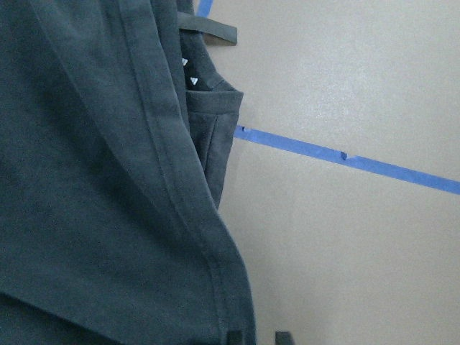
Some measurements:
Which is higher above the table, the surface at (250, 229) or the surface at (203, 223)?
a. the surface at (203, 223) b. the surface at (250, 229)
a. the surface at (203, 223)
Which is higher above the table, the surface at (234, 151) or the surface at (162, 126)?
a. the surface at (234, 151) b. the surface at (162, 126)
b. the surface at (162, 126)
